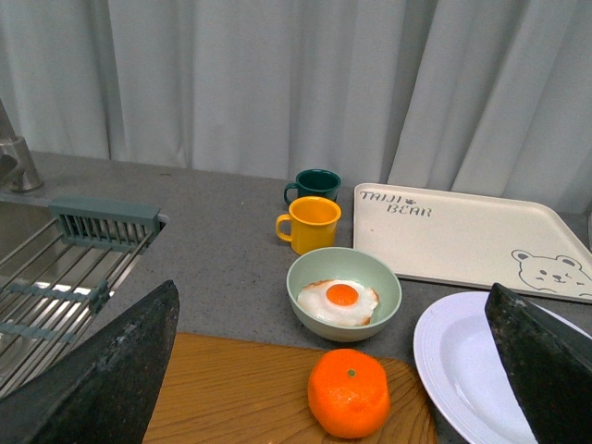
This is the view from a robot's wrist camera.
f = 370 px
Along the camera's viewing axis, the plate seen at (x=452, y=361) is 15.9 inches out.
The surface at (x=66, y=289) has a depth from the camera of 22.2 inches.
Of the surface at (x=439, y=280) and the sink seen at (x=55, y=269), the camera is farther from the sink seen at (x=55, y=269).
